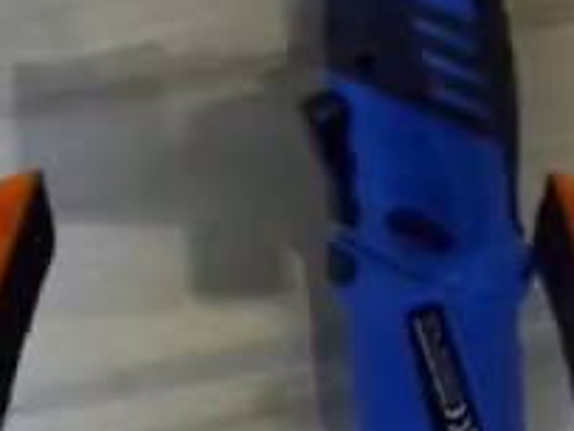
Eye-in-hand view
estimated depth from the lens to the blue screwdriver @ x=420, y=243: 258 millimeters
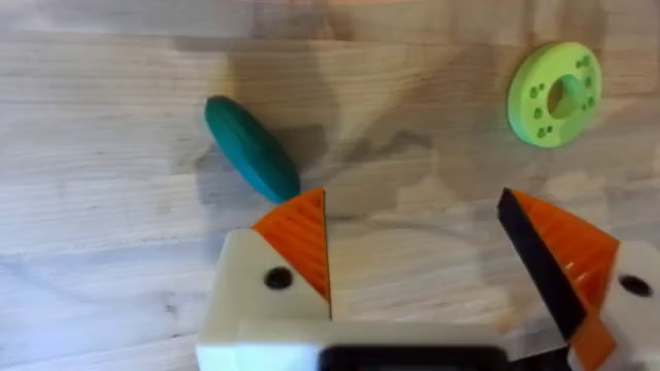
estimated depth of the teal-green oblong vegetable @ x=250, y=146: 245 millimeters
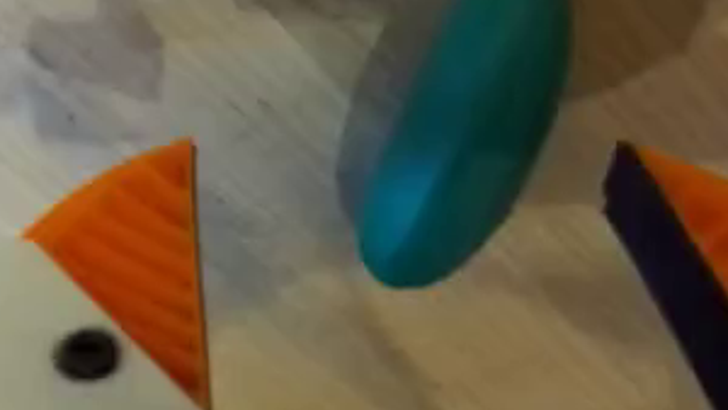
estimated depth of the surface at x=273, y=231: 247 millimeters
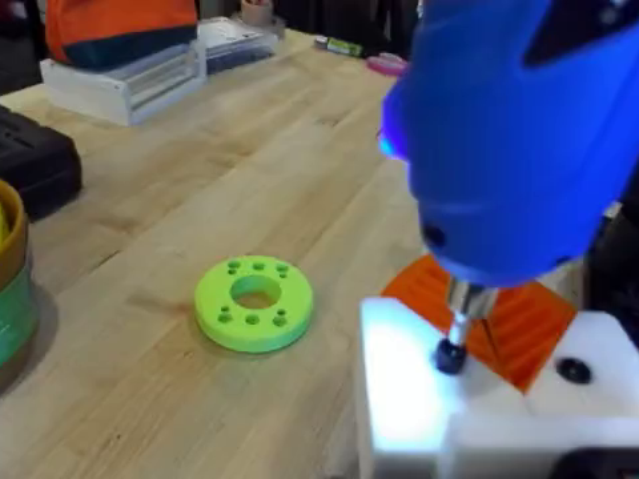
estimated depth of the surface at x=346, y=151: 612 millimeters
